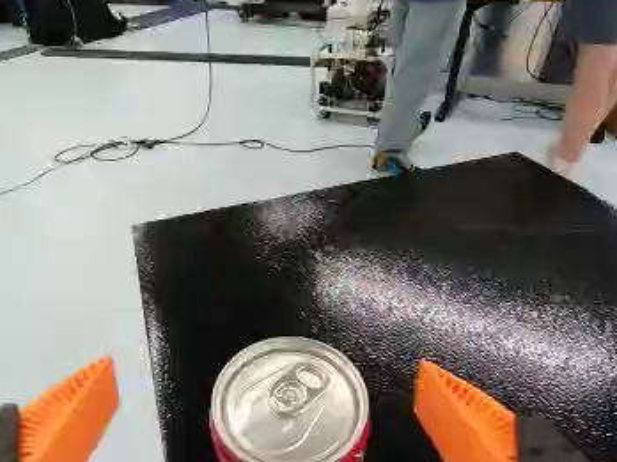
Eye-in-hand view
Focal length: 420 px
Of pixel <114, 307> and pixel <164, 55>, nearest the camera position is pixel <114, 307>.
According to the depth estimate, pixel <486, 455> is 0.13 metres from the camera.
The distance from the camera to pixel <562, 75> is 3.24 metres.
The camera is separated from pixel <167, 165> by 2.39 metres.
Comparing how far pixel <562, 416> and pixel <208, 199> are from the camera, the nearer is pixel <562, 416>.
